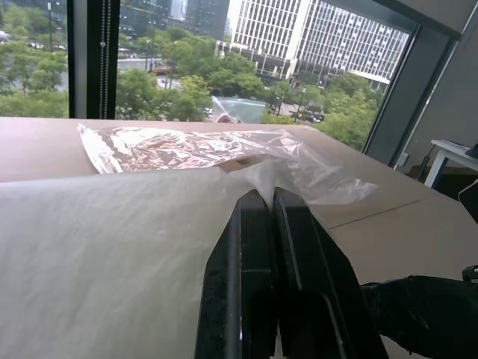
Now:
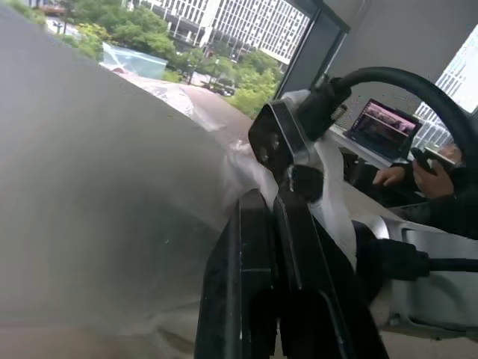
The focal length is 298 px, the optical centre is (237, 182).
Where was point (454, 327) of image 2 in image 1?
out of view
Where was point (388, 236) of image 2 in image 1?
out of view
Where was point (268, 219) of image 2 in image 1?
on the gripper
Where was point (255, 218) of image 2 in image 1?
on the gripper
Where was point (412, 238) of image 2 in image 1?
out of view
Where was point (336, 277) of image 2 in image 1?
on the gripper
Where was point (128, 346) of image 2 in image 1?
out of view
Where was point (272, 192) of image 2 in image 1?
on the gripper
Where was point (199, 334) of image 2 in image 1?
on the gripper
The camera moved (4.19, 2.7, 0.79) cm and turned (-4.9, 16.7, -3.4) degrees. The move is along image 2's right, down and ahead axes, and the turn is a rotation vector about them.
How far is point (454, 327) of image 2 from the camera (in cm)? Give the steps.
Same point in image 1: out of view, so can't triangulate
Depth ≈ 15.7 cm
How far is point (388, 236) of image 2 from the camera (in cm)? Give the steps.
Same point in image 1: out of view, so can't triangulate
Depth ≈ 16.5 cm
